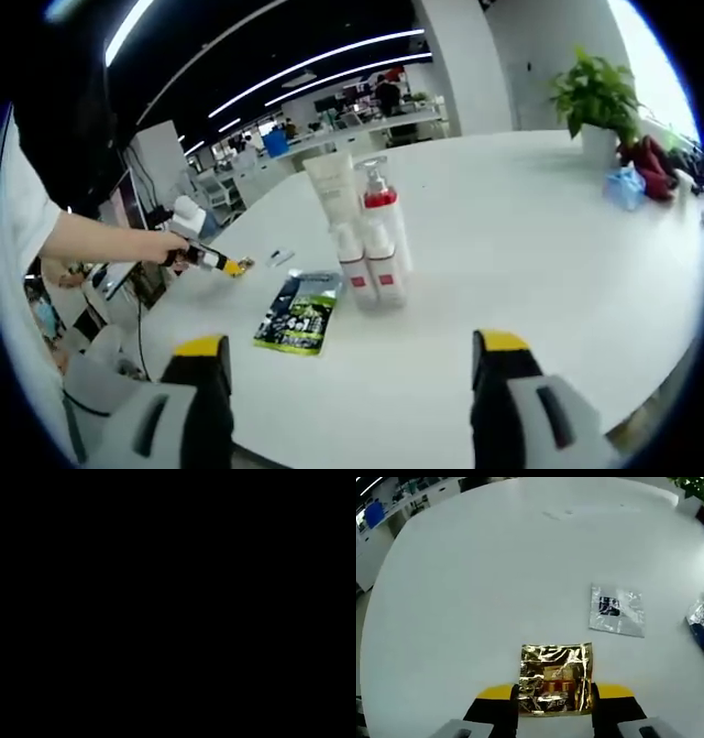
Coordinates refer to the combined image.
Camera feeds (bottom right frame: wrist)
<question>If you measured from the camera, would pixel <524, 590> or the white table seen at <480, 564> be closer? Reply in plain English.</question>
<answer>Between pixel <524, 590> and the white table seen at <480, 564>, the one that comes first in depth is pixel <524, 590>.</answer>
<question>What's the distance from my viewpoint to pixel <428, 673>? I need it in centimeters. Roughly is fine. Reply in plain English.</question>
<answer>Along the camera's viewing axis, pixel <428, 673> is 14 cm out.</answer>
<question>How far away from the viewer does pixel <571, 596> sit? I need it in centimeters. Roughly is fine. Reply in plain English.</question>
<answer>The z-distance from the camera to pixel <571, 596> is 17 cm.</answer>
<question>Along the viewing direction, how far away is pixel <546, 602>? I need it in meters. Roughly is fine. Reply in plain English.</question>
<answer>The range from the camera to pixel <546, 602> is 0.17 m.</answer>
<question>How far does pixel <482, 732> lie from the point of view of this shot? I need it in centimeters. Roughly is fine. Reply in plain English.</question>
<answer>The camera is separated from pixel <482, 732> by 5 cm.</answer>
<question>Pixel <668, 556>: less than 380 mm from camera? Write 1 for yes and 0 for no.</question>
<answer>1</answer>
